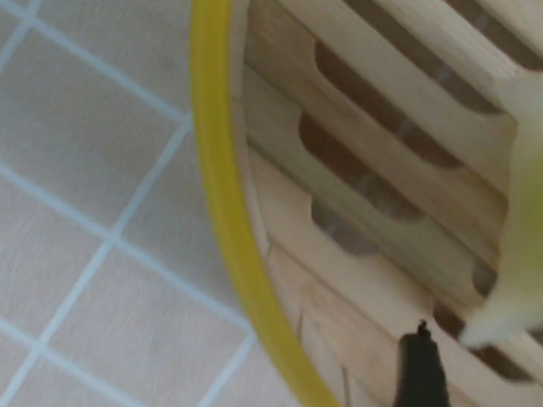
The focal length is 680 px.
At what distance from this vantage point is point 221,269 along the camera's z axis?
0.19 metres

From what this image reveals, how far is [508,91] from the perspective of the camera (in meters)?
0.15

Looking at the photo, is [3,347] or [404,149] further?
[3,347]

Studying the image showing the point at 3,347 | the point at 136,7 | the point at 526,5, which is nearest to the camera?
the point at 526,5

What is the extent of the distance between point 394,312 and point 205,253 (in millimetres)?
57

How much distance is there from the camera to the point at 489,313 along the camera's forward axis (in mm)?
152

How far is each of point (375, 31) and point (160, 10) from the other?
0.196 ft

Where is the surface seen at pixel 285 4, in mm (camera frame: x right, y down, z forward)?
(3, -44, 151)

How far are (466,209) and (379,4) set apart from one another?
0.05 meters

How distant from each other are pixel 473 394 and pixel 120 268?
10.0 cm

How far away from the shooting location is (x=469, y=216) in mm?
154

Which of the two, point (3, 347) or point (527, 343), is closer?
point (527, 343)

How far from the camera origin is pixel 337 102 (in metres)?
0.15

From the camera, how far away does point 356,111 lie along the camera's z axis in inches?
6.02

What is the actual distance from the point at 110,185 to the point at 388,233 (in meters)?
0.08

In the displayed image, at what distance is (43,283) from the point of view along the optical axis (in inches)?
7.67

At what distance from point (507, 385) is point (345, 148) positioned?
0.230ft

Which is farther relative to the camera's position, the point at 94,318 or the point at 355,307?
the point at 94,318

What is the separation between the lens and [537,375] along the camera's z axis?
0.527 feet

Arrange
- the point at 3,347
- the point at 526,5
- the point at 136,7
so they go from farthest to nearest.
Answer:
the point at 3,347
the point at 136,7
the point at 526,5

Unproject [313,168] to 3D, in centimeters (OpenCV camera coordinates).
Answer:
(1.0, -0.8, 15.6)

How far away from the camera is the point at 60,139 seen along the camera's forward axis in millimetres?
187

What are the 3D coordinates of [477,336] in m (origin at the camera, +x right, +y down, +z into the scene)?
(0.047, 0.031, 0.154)
